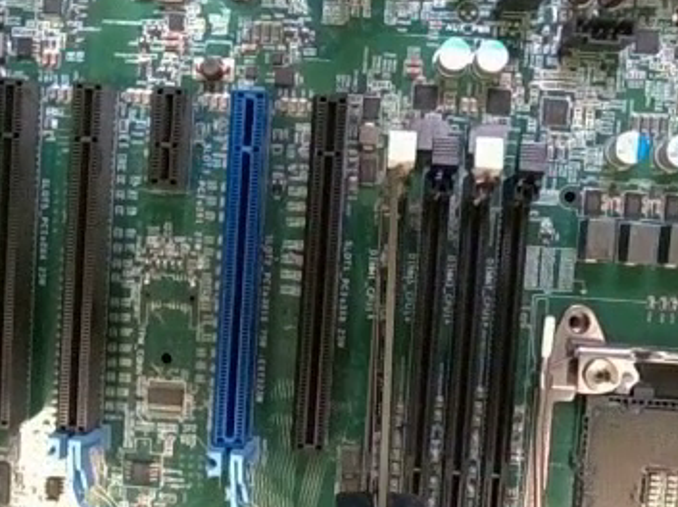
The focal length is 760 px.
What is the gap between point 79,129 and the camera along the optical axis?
7.37 inches

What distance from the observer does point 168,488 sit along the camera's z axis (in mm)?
197

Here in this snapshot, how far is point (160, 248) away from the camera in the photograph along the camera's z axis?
197 mm

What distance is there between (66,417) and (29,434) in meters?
0.019

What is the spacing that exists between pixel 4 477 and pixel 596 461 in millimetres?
157

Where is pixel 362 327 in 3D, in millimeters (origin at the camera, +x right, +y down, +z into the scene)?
(6, 19, 196)

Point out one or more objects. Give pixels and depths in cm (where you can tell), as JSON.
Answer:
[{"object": "bright blue socket", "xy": [237, 275], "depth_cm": 18.9}, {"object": "ram", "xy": [387, 313]}, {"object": "white end clip", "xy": [400, 150], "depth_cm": 18.1}]

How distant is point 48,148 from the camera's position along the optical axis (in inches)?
7.77

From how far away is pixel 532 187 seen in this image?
183 millimetres

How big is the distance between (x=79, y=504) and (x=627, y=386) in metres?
0.141

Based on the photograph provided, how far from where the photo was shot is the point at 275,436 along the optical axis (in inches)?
7.76

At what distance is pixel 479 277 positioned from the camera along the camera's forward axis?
192mm

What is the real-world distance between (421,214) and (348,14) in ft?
0.179

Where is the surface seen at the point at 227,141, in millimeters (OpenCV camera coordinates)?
(-29, -29, 198)

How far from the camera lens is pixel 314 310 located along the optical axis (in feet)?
0.625
